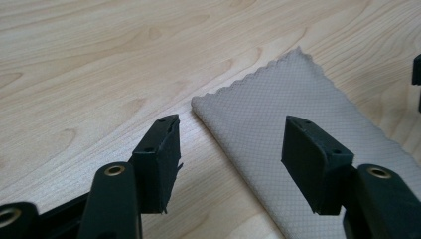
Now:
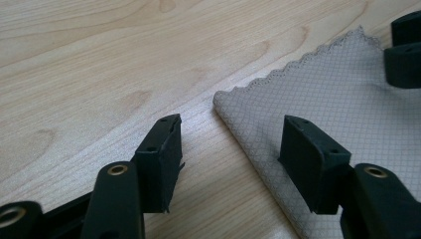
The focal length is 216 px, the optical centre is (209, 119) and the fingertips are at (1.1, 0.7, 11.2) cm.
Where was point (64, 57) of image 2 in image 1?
[78, 76]
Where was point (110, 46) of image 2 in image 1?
[113, 66]
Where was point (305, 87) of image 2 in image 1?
[260, 92]
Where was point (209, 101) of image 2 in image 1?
[188, 104]
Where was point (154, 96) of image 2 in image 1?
[148, 102]
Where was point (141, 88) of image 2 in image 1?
[138, 96]
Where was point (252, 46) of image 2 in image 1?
[220, 63]
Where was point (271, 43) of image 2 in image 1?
[234, 60]
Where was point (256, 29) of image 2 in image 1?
[223, 50]
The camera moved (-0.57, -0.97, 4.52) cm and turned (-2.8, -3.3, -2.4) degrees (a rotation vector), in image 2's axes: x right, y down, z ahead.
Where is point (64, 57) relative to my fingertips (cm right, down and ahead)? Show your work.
In image 1: (78, 76)
Lens distortion: small
Without the rotation = (78, 76) rotated by (2.8, 3.3, 2.4) degrees = (95, 61)
Parallax in x = 95 - 64 = 31 px
Pixels from centre = 95 - 209 = -114 px
Depth = (focal length · move right - pixels from centre · move ahead) / parallax = (216 · (-0.57) - (-114) · 4.52) / 31 = (-123.12 - (-515.28)) / 31 = 392.16 / 31 = 12.7 cm
Right of the camera ≈ -8.7 cm
Down from the camera ≈ -3.7 cm
Offset = (right, down, depth) - fingertips = (-8.7, -3.7, 12.7) - (1.1, 0.7, 11.2) = (-9.8, -4.4, 1.5) cm
If I closed now, would that point be between the fingertips? no
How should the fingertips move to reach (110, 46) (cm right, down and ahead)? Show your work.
In image 1: (113, 66)
Lens distortion: small
Without the rotation = (113, 66) rotated by (2.8, 3.3, 2.4) degrees = (129, 52)
Parallax in x = 129 - 110 = 19 px
Pixels from centre = 129 - 209 = -80 px
Depth = (focal length · move right - pixels from centre · move ahead) / parallax = (216 · (-0.57) - (-80) · 4.52) / 19 = (-123.12 - (-361.6)) / 19 = 238.48 / 19 = 12.6 cm
Right of the camera = (x - centre x) · depth / focal length = (110 - 209) · 12.6 / 216 = -5.8 cm
Down from the camera = (y - centre y) · depth / focal length = (46 - 119) · 12.6 / 216 = -4.3 cm
Offset = (right, down, depth) - fingertips = (-5.8, -4.3, 12.6) - (1.1, 0.7, 11.2) = (-6.9, -5.0, 1.4) cm
If I closed now, would that point be between the fingertips? no
